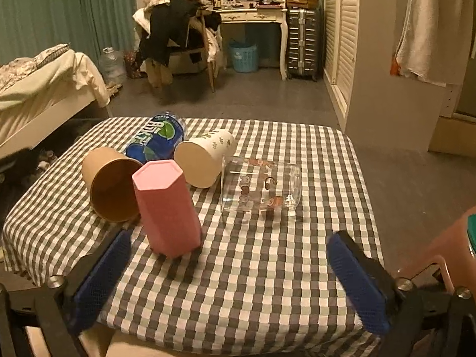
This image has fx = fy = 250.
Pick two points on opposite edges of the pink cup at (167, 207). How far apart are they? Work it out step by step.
Physical span ≈ 5.7 cm
Opposite edges: (140, 217), (192, 199)
Span in pixels = √((192 - 140)² + (217 - 199)²) = 55 px
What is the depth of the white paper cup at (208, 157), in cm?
33.3
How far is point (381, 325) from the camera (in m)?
0.06
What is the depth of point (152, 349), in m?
0.19
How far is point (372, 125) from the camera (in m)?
1.22
